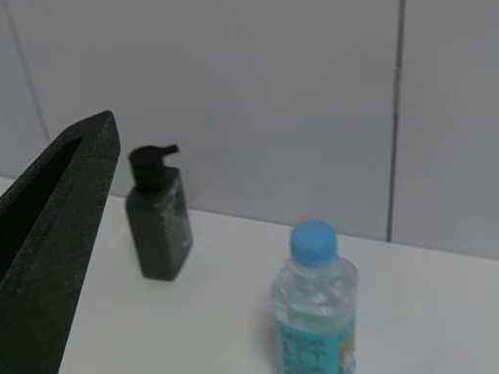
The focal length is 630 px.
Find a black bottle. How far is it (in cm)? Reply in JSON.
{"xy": [157, 214], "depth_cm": 59.6}
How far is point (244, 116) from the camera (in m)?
0.632
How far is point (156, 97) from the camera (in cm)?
65.0
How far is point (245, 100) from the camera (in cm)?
61.9
